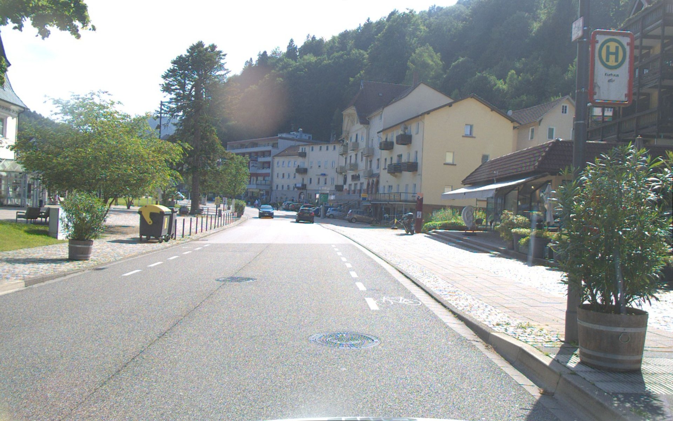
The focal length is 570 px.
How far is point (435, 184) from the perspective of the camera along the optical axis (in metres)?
64.8

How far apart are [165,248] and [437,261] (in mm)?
10300

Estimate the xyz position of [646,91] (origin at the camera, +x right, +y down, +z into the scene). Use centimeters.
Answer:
(1842, -664, 3419)

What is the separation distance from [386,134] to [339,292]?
69853mm

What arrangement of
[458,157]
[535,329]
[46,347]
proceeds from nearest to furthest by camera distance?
[46,347] → [535,329] → [458,157]

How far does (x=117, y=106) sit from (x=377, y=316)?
24.5 meters

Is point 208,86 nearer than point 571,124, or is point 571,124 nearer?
point 208,86

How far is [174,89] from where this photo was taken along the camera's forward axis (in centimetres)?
5710

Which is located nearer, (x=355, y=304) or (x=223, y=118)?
(x=355, y=304)

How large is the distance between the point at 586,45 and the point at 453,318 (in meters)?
3.96

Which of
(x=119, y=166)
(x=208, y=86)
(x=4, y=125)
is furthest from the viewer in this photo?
(x=208, y=86)

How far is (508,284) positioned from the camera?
473 inches

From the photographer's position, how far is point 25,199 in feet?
147

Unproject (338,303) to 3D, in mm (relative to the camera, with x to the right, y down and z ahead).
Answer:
(-52, 1503, 9304)

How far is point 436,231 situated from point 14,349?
3071cm

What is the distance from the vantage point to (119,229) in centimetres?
2889

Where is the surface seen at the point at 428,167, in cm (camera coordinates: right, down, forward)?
(983, -434, 6462)

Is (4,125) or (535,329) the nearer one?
(535,329)

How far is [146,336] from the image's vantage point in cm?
663

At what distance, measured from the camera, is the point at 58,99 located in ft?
88.1

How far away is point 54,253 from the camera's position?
16410mm

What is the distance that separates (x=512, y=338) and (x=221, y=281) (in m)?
6.75

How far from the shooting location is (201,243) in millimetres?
24723
